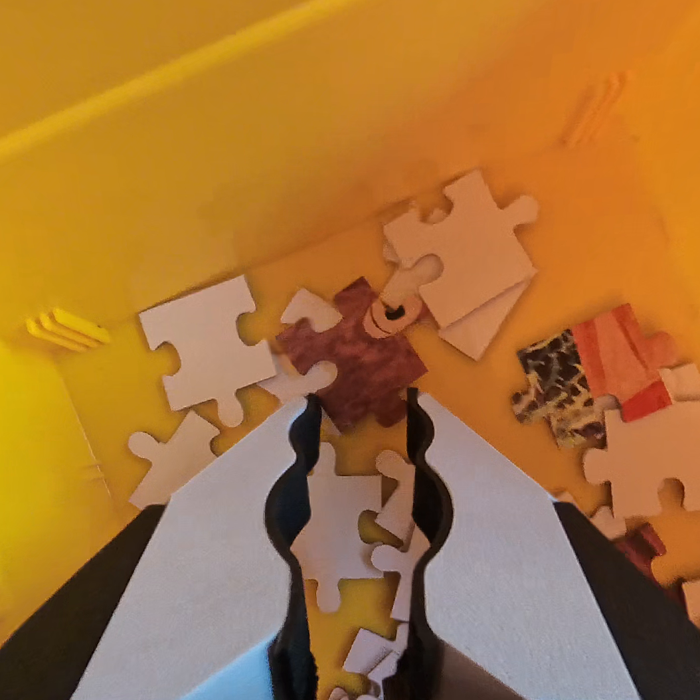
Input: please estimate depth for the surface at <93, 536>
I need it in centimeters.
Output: 14.6 cm
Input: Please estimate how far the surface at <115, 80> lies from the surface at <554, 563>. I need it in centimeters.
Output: 10.0 cm
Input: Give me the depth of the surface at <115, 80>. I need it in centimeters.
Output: 9.3 cm
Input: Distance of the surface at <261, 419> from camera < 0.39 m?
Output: Yes
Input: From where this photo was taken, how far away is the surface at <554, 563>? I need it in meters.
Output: 0.076 m
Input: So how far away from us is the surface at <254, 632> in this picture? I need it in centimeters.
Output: 6.6 cm
